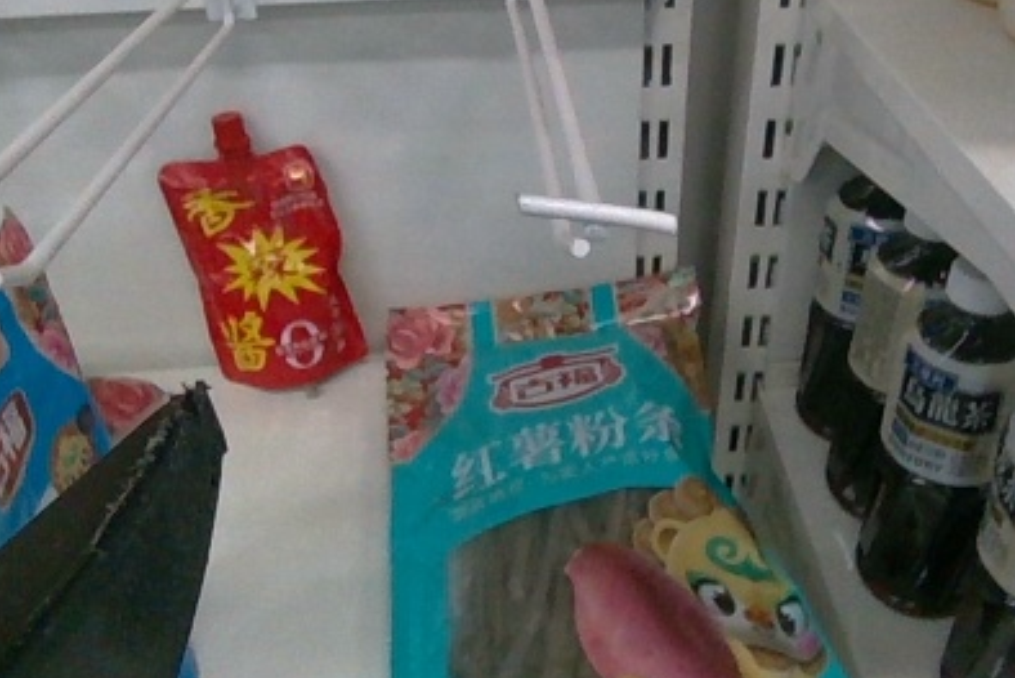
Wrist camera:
> Would you mind estimating how wide the red pouch is in centimetres?
9.1 centimetres
> Say which is more distant from the camera: the teal snack bag or the red pouch.
the red pouch
> Measure how far the teal snack bag and the red pouch are from each other. Report lengths in centimetres.
28.5 centimetres
